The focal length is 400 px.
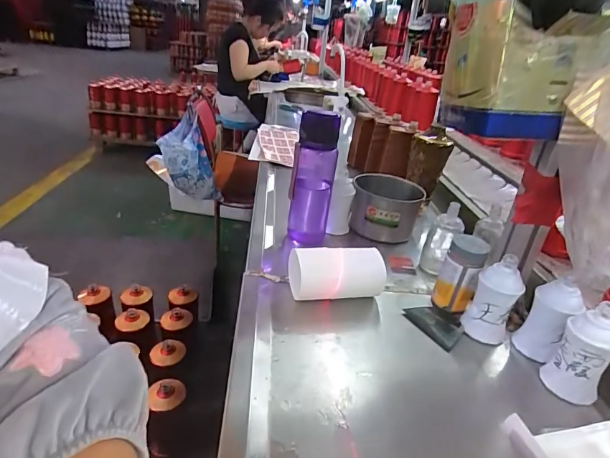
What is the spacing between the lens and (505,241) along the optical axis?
1.905ft

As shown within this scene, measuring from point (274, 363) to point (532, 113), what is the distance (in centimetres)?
39.2

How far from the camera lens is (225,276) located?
1.638 metres

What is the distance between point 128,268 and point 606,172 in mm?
1658

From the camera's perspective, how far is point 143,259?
1684 mm

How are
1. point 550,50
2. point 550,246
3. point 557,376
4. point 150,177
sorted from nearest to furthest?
point 550,50 < point 557,376 < point 550,246 < point 150,177

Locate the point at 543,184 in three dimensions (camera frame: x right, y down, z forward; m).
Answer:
(0.312, -0.059, 0.523)

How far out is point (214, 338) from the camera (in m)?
1.293

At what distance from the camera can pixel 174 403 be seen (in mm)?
867

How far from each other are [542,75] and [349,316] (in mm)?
370

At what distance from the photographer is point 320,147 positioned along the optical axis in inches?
25.29

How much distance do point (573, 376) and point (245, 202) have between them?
3.970 feet

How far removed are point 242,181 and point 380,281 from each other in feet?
3.795

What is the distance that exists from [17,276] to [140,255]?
4.975ft

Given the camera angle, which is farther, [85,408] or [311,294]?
[311,294]

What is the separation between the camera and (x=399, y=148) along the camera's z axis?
1.022 metres

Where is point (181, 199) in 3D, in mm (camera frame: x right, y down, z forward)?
(-722, -171, 2345)

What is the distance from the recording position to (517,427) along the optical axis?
277 millimetres

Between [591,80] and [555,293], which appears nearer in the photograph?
[591,80]

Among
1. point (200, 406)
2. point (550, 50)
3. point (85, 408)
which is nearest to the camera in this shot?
point (85, 408)

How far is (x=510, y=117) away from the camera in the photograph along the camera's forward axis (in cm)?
43.0

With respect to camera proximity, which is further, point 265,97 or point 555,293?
point 265,97

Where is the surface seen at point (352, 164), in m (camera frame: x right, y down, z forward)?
(0.139, -0.189, 1.162)
